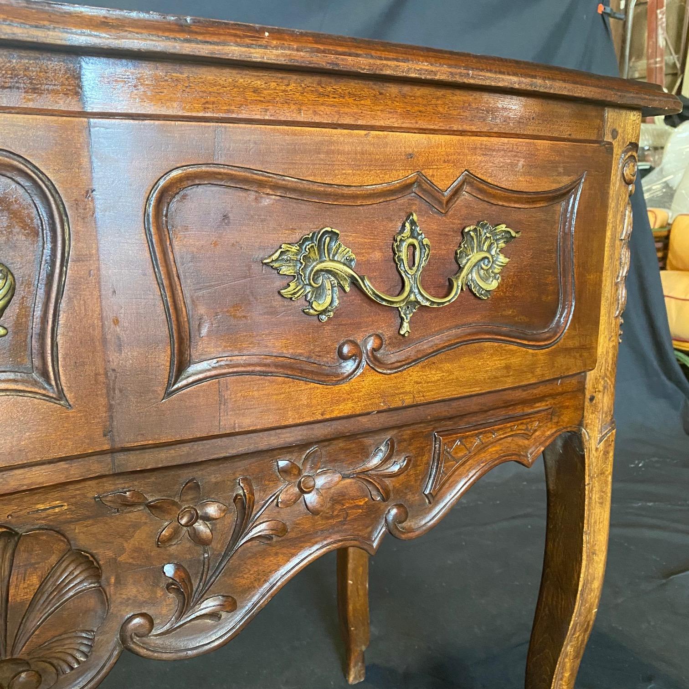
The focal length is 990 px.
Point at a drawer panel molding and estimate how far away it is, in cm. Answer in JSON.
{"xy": [306, 212], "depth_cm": 67.9}
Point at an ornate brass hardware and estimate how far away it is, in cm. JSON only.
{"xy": [410, 260], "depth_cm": 72.6}
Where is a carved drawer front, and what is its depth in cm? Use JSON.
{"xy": [339, 269], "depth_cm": 69.2}
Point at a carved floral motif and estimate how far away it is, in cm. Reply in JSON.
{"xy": [242, 529], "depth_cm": 71.1}
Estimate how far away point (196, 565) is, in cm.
70.3
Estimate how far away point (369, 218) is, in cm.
70.3
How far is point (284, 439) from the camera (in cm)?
71.3
